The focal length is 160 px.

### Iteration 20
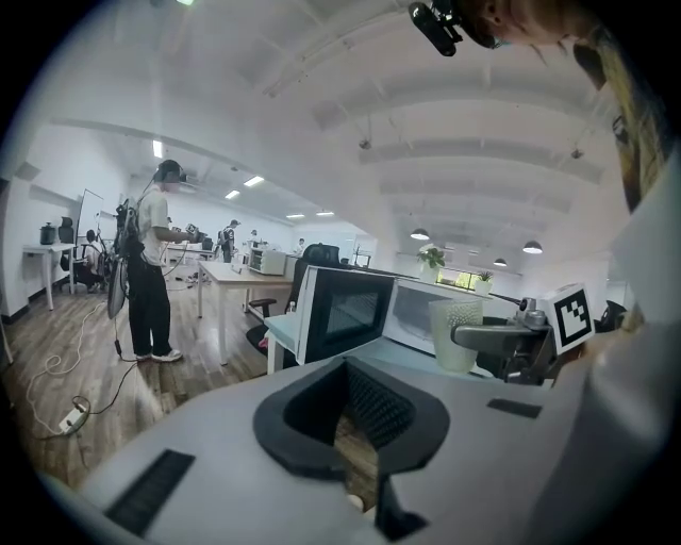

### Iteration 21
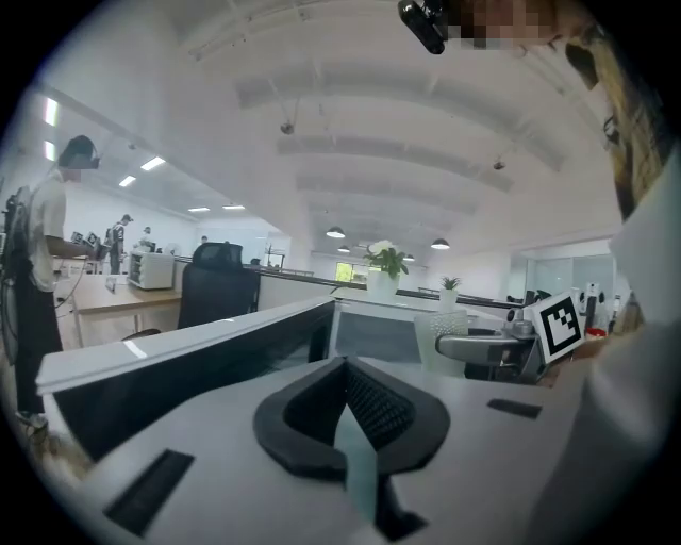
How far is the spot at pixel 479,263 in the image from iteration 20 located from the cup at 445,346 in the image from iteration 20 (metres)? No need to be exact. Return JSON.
{"value_m": 6.3}

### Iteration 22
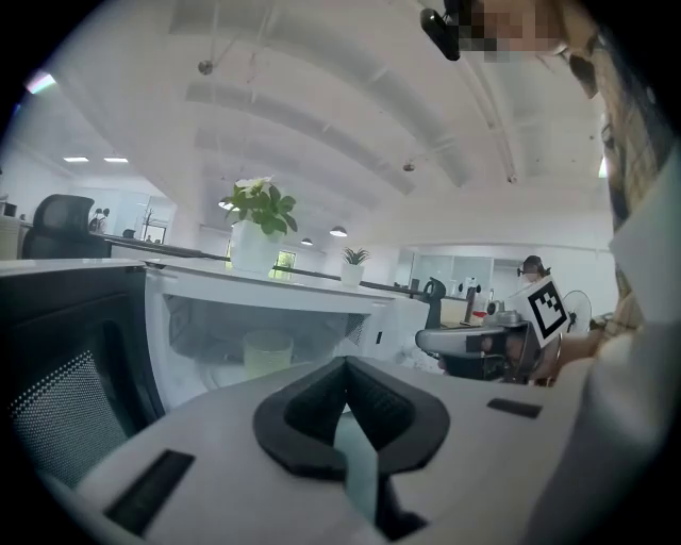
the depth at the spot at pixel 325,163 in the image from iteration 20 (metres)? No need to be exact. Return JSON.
{"value_m": 2.9}

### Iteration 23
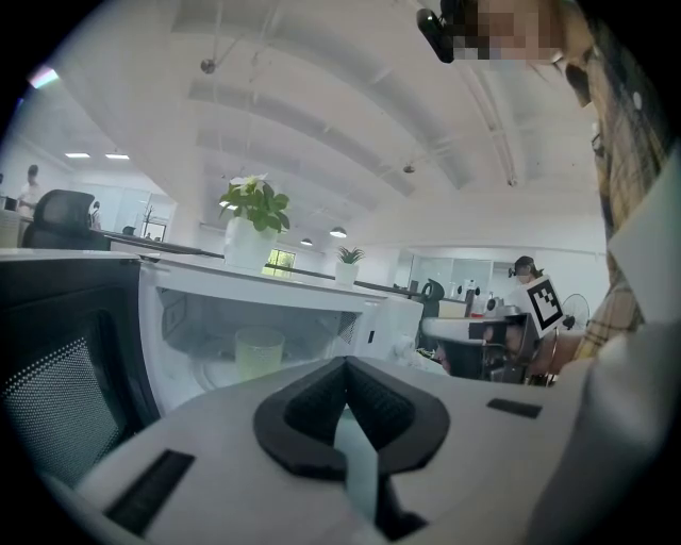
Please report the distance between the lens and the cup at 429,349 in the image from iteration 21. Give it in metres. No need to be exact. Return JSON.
{"value_m": 0.2}
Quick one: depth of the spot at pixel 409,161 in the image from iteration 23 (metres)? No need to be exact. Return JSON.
{"value_m": 2.7}
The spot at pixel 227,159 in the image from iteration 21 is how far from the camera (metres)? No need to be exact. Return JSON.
{"value_m": 2.0}
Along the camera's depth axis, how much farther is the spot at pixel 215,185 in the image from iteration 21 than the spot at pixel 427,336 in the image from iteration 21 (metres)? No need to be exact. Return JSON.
{"value_m": 1.8}
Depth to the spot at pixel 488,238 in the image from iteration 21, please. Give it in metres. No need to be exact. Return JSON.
{"value_m": 3.3}
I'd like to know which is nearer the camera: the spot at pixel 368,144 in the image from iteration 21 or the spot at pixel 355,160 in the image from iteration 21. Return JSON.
{"value": "spot at pixel 368,144 in the image from iteration 21"}
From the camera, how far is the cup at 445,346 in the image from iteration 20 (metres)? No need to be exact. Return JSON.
{"value_m": 0.2}
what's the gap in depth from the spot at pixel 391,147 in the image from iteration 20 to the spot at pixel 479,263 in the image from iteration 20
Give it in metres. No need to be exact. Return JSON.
{"value_m": 1.7}
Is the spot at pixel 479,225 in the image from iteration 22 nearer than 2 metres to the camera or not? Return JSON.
{"value": false}
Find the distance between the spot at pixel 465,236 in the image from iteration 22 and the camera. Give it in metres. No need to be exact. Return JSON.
{"value_m": 2.8}
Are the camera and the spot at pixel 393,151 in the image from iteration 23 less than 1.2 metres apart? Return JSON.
{"value": false}
